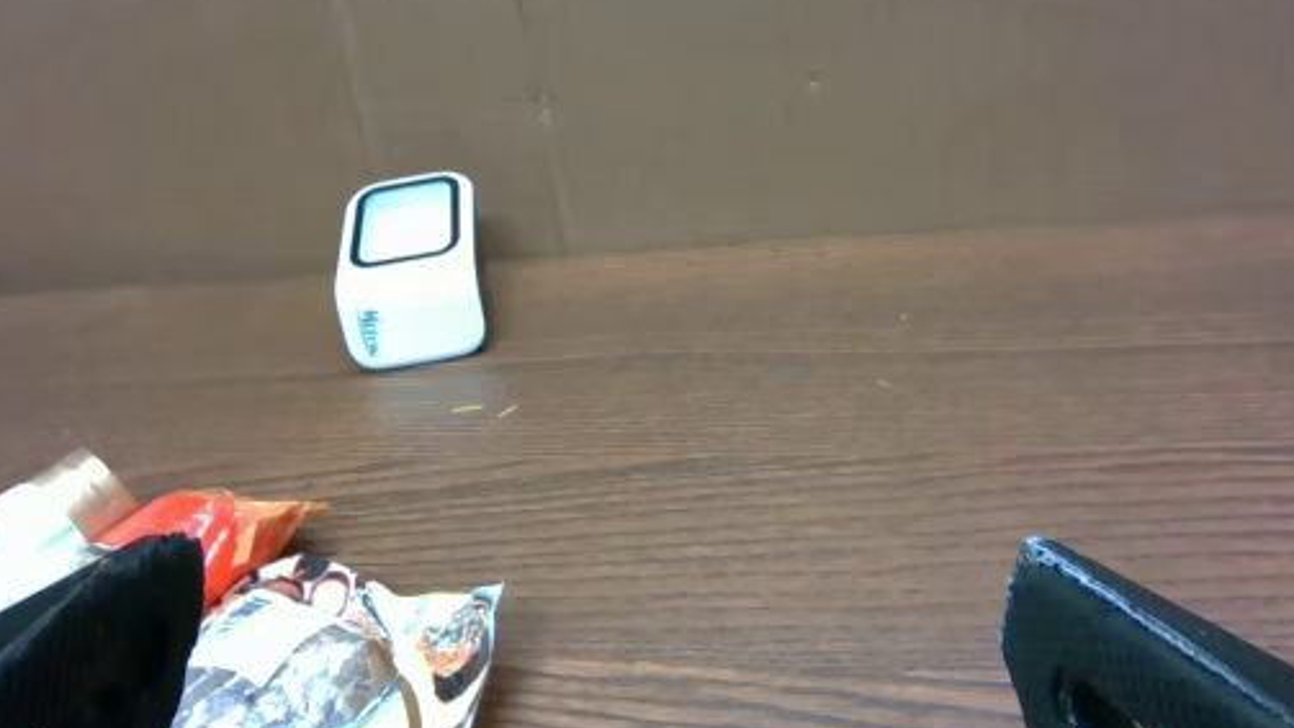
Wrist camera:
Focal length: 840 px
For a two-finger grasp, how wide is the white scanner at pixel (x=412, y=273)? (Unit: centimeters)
9.2 cm

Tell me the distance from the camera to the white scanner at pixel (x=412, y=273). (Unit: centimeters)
52.2 cm

